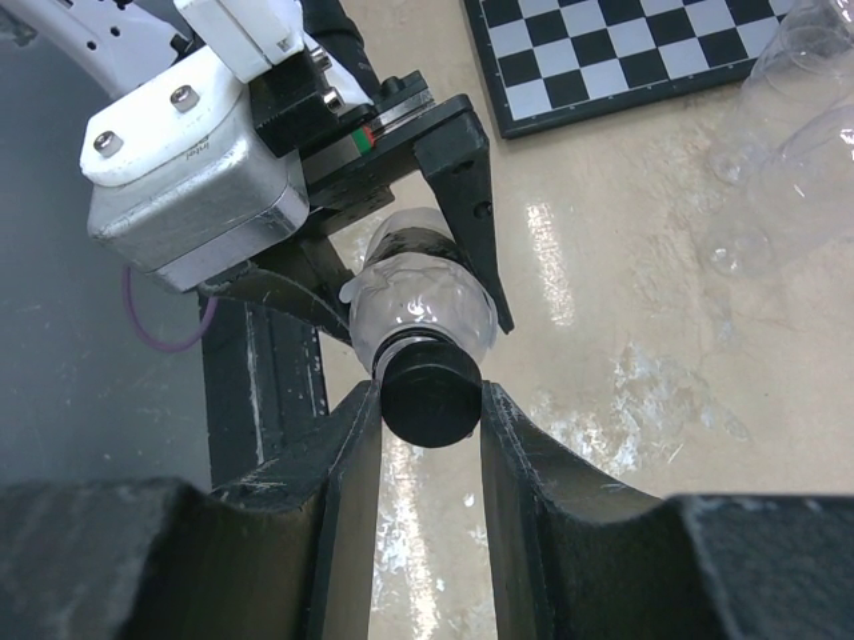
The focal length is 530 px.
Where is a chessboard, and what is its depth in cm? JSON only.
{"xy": [562, 60], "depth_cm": 48.7}
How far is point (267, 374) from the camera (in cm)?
47.5
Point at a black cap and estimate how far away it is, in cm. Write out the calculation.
Pixel: (431, 379)
Edge pixels: (431, 342), (431, 447)
Apparent span = 447 − 342 = 105 px
True span ≈ 3.0 cm
Depth = focal length × true span ÷ apparent span = 530 × 3.0 ÷ 105 = 15.1 cm
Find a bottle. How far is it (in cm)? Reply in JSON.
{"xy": [422, 314], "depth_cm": 17.6}
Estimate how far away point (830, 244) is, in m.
0.436
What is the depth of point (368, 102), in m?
0.155
